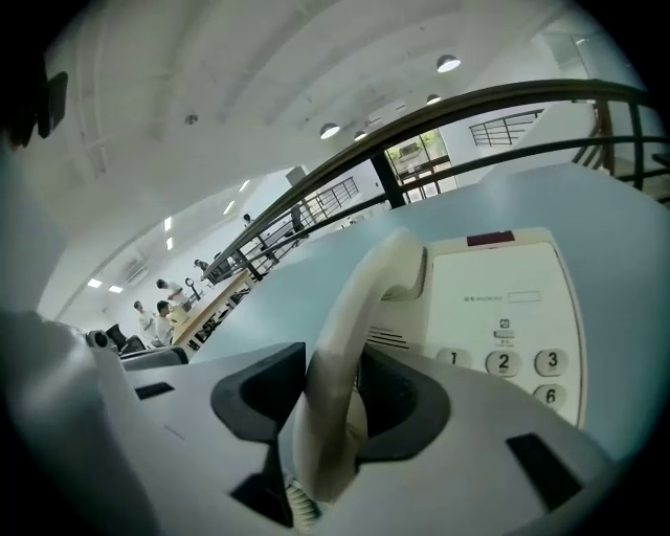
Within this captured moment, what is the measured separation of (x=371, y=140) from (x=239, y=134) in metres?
4.31

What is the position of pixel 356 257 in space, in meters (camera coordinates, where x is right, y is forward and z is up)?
(0.054, 0.387, 0.020)

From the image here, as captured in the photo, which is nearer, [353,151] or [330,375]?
[330,375]

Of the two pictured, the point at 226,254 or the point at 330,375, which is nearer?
the point at 330,375

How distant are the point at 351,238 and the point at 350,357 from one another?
0.45 metres

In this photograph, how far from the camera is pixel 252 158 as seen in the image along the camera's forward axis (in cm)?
333.5

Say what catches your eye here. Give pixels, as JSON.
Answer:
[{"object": "round number keys", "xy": [503, 363]}, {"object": "white coiled cord", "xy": [298, 508]}, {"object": "cream plastic telephone handset", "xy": [356, 315]}]

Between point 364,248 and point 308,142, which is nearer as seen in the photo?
point 364,248

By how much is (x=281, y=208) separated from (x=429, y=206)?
2.436 feet

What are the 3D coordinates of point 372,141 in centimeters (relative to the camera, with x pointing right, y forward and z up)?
(13.3, 47.1, 43.8)

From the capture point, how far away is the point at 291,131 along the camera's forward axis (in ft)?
12.93

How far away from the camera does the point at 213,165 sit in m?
2.61

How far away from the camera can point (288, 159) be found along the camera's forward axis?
4233 mm

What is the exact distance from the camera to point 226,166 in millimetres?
2868

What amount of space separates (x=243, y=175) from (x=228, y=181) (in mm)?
427

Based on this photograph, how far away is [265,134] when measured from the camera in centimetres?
335.3

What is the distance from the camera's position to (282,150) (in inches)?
155.37

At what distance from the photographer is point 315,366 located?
0.319 feet
